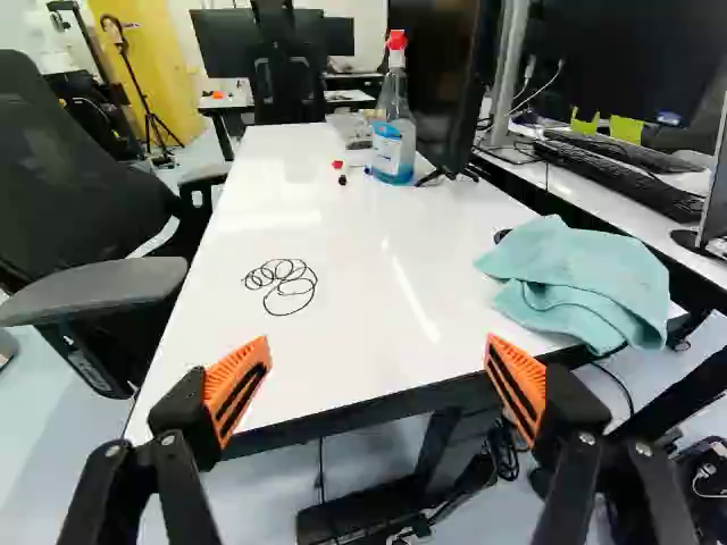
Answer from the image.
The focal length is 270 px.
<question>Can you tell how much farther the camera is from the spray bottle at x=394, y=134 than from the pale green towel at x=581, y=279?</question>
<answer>26.6cm</answer>
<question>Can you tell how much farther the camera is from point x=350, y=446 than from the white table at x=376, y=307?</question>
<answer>56.5cm</answer>
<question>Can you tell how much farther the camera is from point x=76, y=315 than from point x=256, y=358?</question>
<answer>15.5cm</answer>
